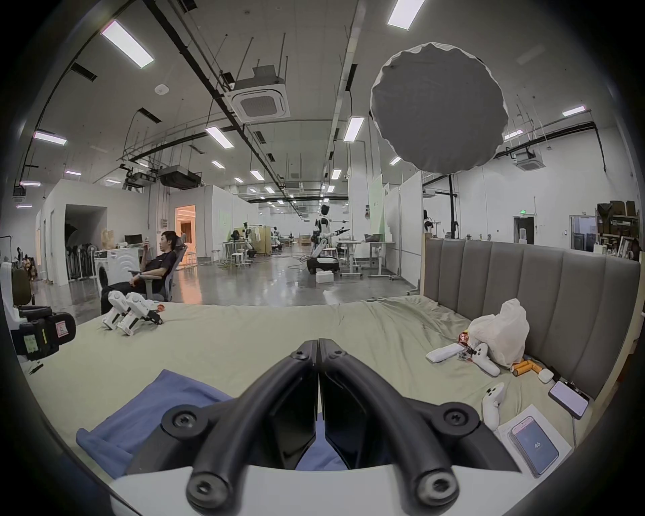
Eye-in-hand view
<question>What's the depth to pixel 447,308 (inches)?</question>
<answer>31.5</answer>
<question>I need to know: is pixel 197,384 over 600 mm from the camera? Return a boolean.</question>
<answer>false</answer>
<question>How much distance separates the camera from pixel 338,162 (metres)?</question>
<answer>6.658</answer>
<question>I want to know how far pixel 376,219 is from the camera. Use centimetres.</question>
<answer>403.8</answer>
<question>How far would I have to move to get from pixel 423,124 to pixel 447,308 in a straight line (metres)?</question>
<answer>1.021</answer>
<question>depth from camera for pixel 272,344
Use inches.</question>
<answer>24.9</answer>
